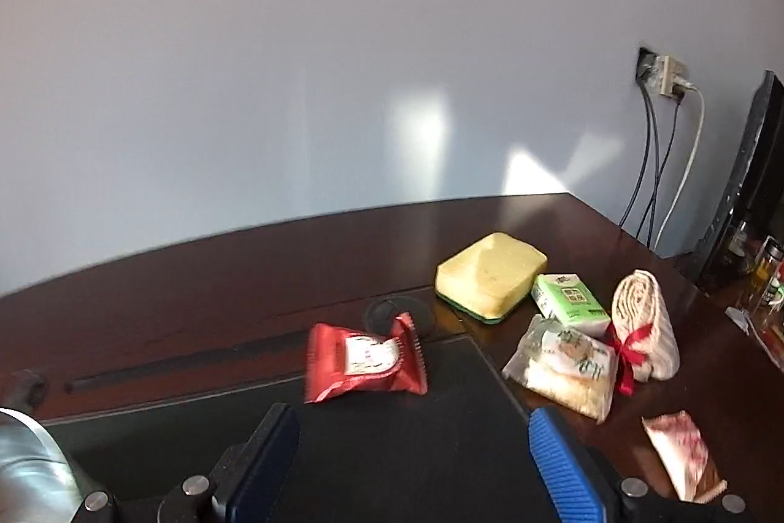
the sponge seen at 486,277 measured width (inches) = 3
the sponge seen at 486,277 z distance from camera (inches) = 13
